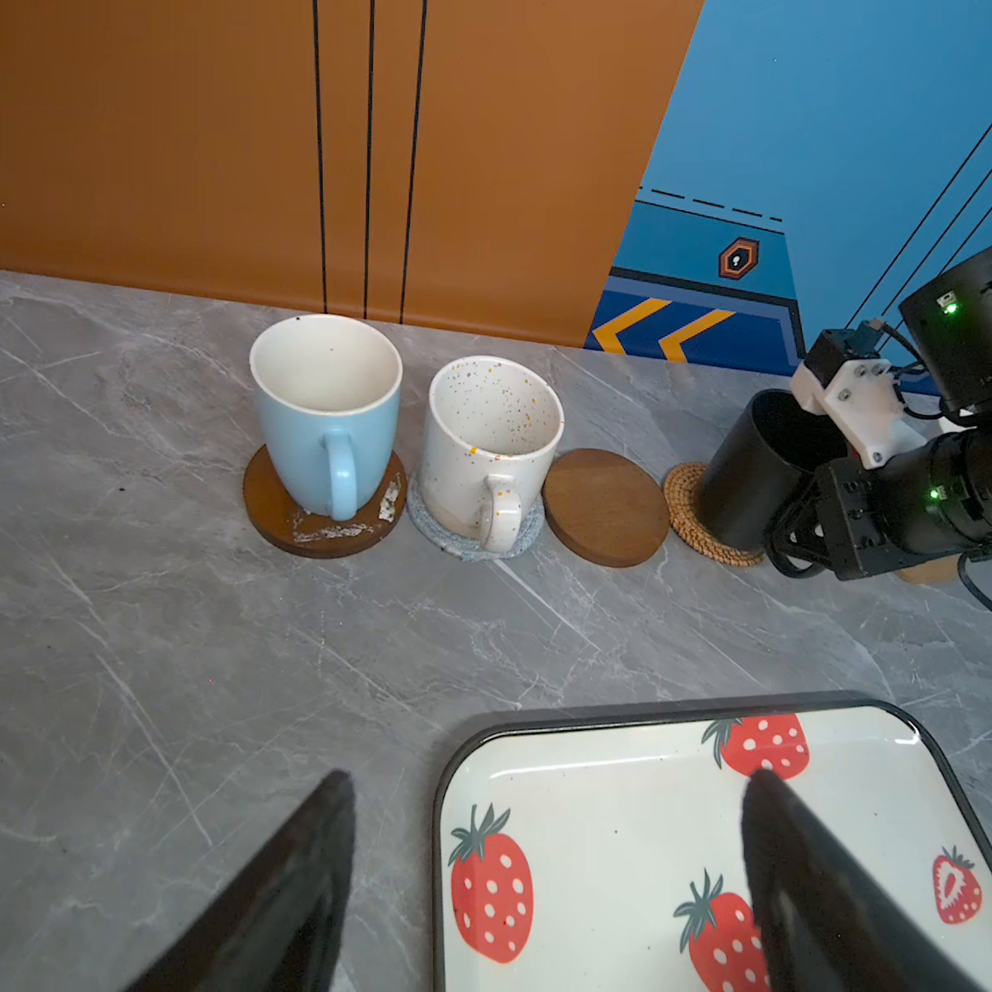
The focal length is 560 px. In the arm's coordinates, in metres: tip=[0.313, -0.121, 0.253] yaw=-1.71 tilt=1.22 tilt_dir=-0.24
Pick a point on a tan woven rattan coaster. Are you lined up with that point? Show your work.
Tan woven rattan coaster: pixel (689, 514)
Where the gripper would land if lowered straight down: (404, 956)
Error right in the picture ≈ 0.195 m
Error up in the picture ≈ 0.285 m
Picture right, in the arm's axes = (cos(yaw), sin(yaw)) = (cos(-1.71), sin(-1.71)) = (-0.139, -0.990)
Picture up, in the arm's axes = (-sin(yaw), cos(yaw)) = (0.990, -0.139)
Move = error right · picture right + error up · picture up = 0.195 · (-0.139, -0.990) + 0.285 · (0.990, -0.139) = (0.255, -0.233) m
Target = tip + move = (0.313, -0.121) + (0.255, -0.233) = (0.568, -0.354) m
Length of the move = √(0.255² + (-0.233)²) = 0.345 m
Lined up (within 0.02 m)? 0.345 ≥ 0.02, so no
